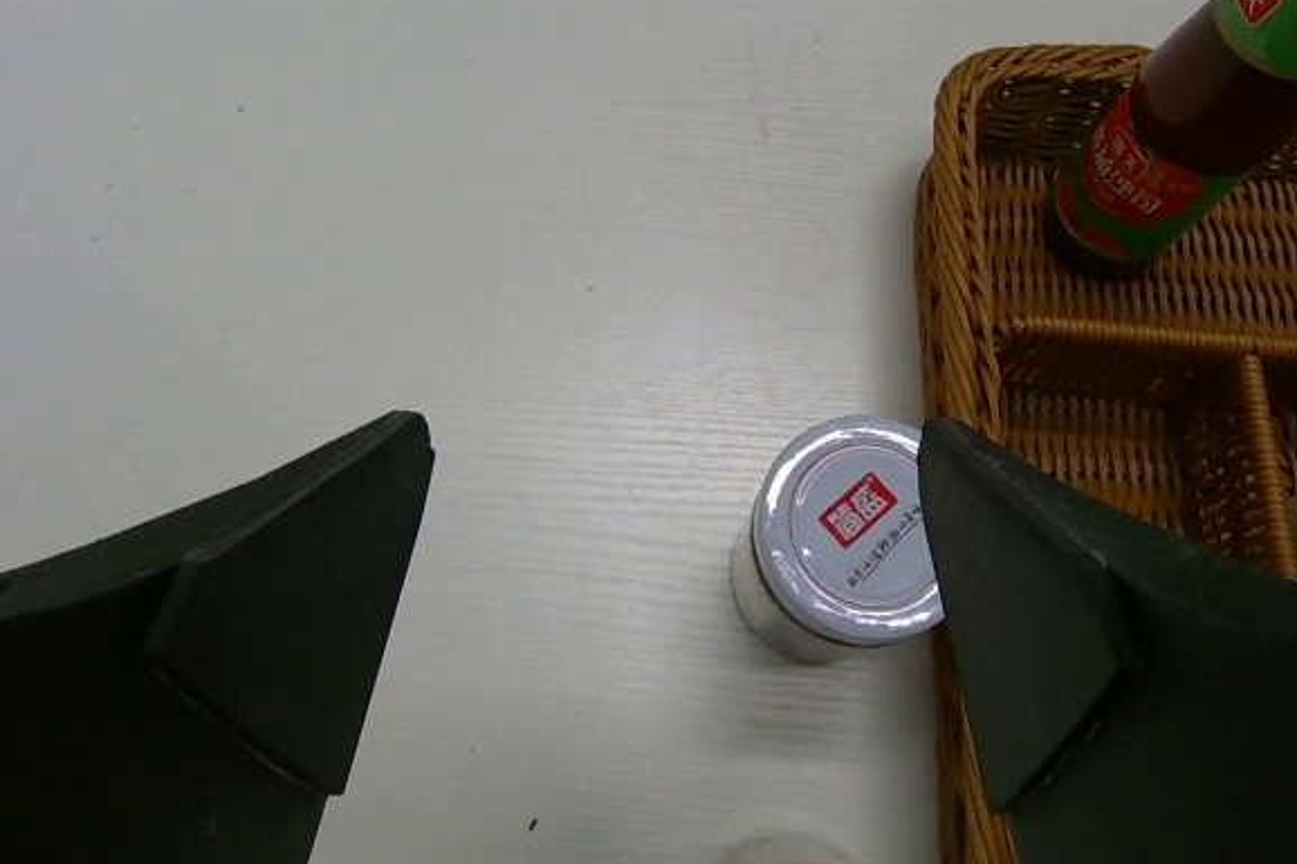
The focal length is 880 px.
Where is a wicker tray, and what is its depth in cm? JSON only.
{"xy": [1199, 393], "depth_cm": 32.4}
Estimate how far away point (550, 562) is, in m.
0.320
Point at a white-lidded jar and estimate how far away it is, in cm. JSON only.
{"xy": [835, 580], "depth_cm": 23.0}
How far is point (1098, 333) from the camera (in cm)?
29.8
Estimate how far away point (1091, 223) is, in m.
0.343
